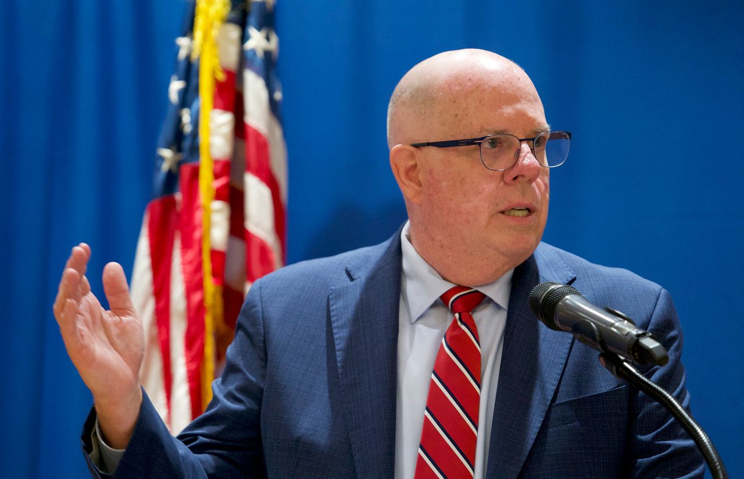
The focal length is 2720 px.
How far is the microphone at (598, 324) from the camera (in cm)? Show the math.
Opposite edges: (530, 293), (667, 361)
Physical span across the view ≈ 14.9 cm
Apparent span = √((667 − 530)² + (361 − 293)²) = 153 px
Distance from the camera = focal length × physical span ÷ apparent span = 2720 × 14.9 ÷ 153 = 264.9 cm
